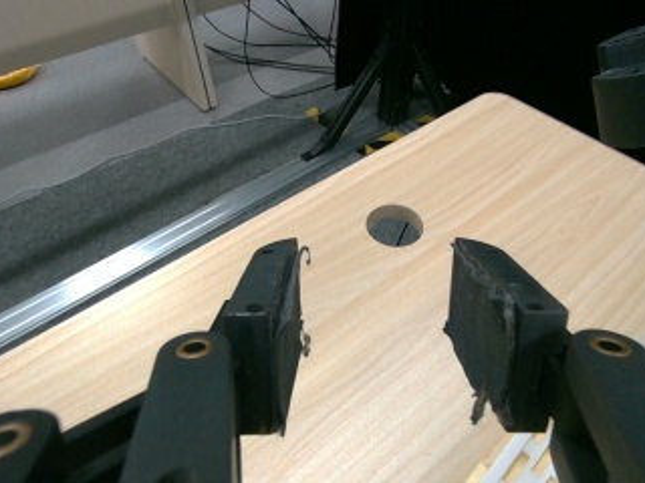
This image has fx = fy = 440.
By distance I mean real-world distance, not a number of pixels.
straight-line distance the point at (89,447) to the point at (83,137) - 1651 millimetres
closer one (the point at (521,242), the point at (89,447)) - The point at (89,447)
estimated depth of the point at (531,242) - 360 millimetres
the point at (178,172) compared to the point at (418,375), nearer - The point at (418,375)
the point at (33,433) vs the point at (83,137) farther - The point at (83,137)
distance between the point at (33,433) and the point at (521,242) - 367 millimetres
